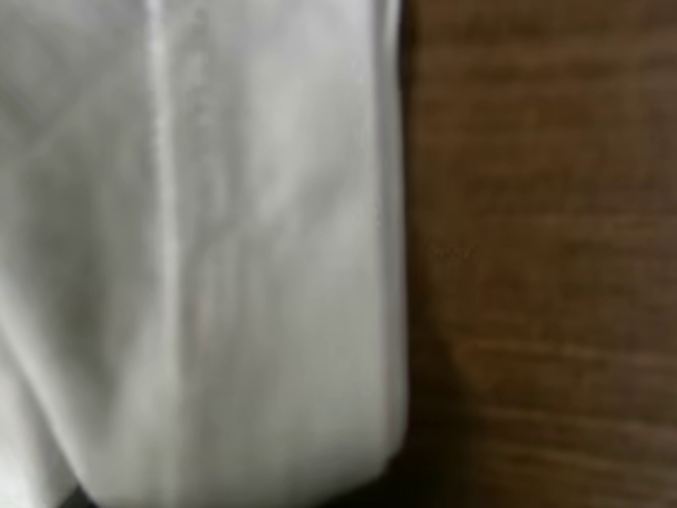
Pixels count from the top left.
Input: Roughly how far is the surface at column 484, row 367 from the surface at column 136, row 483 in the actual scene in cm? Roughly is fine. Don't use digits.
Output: Five centimetres.
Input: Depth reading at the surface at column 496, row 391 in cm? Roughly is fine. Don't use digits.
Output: Nine centimetres.
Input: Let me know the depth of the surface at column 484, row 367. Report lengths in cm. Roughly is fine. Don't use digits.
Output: Nine centimetres.
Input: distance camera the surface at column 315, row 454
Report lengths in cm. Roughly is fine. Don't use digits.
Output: Nine centimetres.
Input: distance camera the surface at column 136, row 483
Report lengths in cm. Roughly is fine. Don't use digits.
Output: Nine centimetres.
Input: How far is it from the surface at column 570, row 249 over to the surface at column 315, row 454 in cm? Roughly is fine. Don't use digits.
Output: Four centimetres.
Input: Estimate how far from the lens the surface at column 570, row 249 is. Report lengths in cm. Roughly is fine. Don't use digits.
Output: Eight centimetres.
